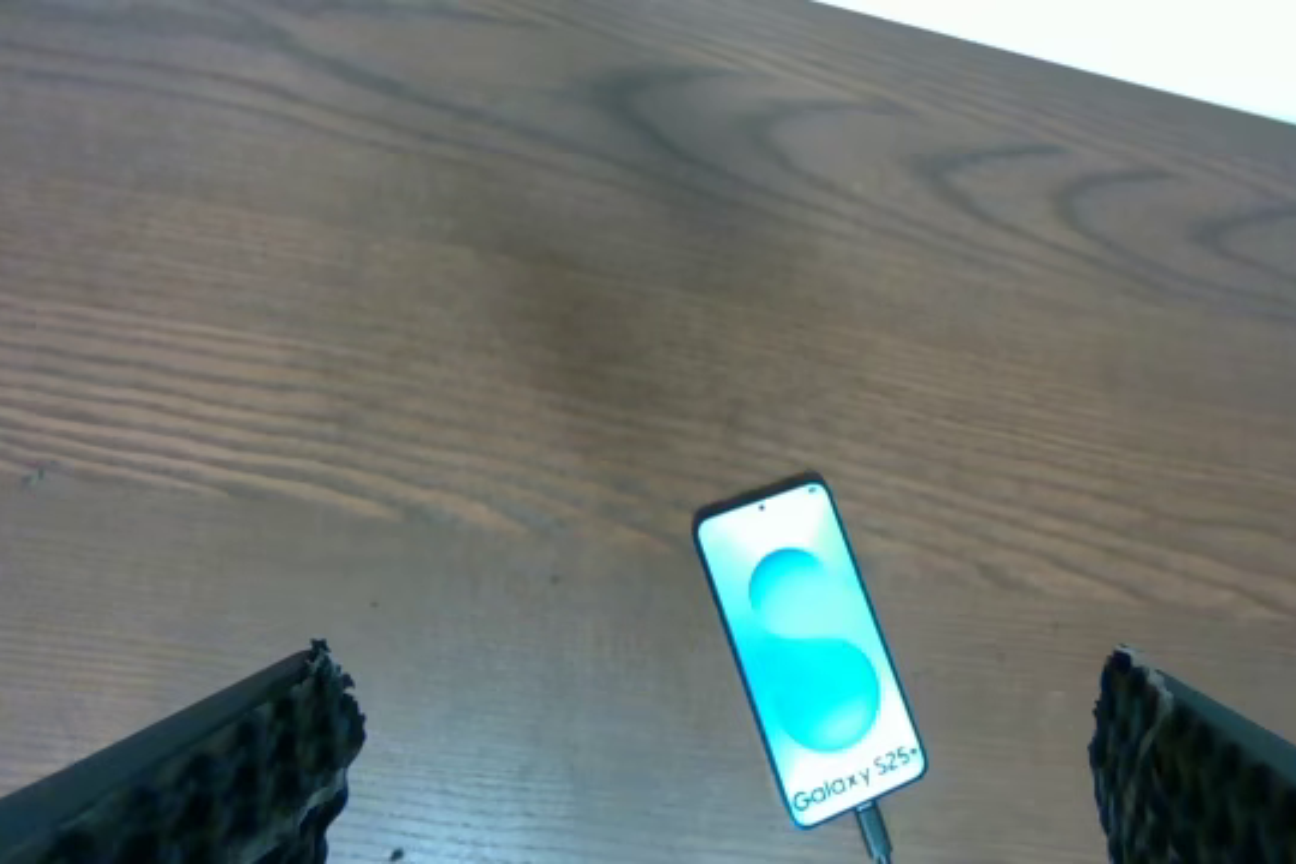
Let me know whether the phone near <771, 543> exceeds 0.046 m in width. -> yes
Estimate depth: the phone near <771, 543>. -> Close to 0.398 m.
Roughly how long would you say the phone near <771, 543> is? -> It comes to about 0.164 m.
